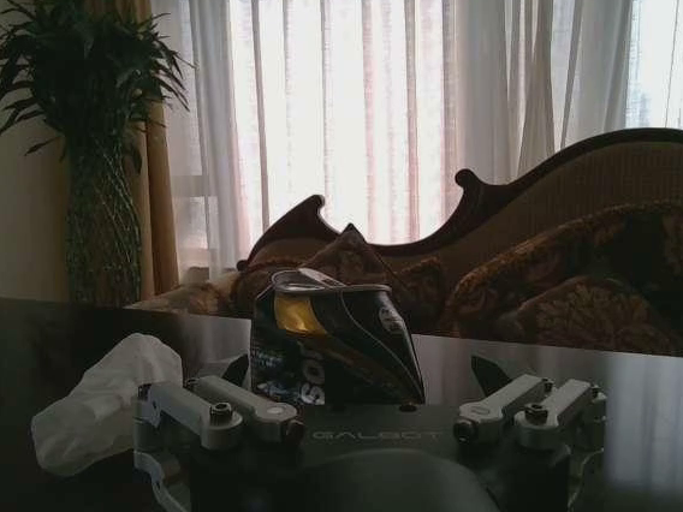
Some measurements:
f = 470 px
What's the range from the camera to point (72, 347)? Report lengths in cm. 40.5 centimetres.
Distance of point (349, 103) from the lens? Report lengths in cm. 228.0 centimetres.
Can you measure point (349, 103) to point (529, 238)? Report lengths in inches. 47.5 inches.
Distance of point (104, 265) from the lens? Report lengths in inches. 80.8 inches.
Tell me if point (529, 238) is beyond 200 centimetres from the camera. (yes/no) No.
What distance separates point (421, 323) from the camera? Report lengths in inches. 54.6 inches.
